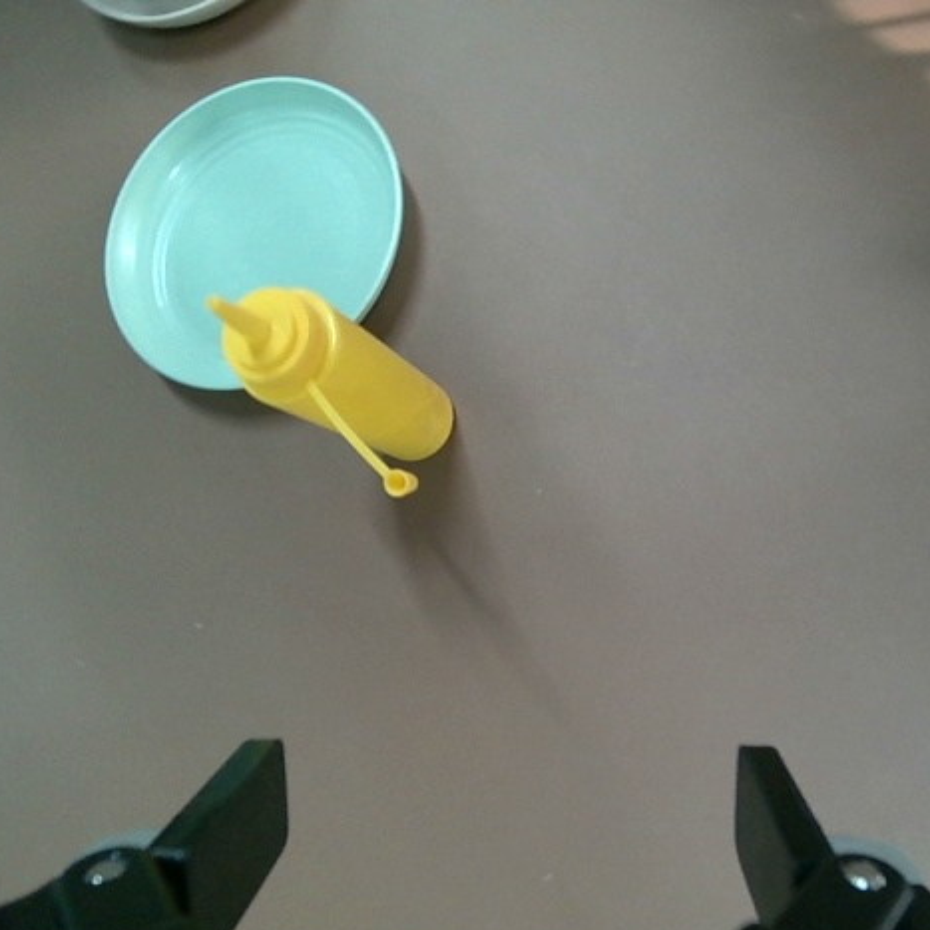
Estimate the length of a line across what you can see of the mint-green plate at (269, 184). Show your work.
Physical size ≈ 19.8 cm
Edge pixels: (111, 305), (390, 147)
Size in pixels = sqrt((390 - 111)^2 + (305 - 147)^2) = 321 px
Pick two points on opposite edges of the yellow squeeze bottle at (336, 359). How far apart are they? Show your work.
Physical size ≈ 4.3 cm
Edge pixels: (297, 415), (359, 328)
Size in pixels = sqrt((359 - 297)^2 + (415 - 328)^2) = 107 px
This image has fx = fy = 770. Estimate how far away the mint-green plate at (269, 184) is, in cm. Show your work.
Depth = focal length * physical size / size in pixels = 770 * 19.8 / 321 = 47.5 cm
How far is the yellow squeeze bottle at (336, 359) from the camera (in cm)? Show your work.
Depth = focal length * physical size / size in pixels = 770 * 4.3 / 107 = 30.9 cm
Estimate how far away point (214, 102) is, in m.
0.48
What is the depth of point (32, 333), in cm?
51.2
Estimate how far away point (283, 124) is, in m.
0.48
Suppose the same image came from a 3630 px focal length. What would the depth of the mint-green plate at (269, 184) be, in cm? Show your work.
Depth = focal length * physical size / size in pixels = 3630 * 19.8 / 321 = 223.9 cm
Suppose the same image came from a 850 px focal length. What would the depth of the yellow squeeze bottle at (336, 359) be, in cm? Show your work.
Depth = focal length * physical size / size in pixels = 850 * 4.3 / 107 = 34.2 cm
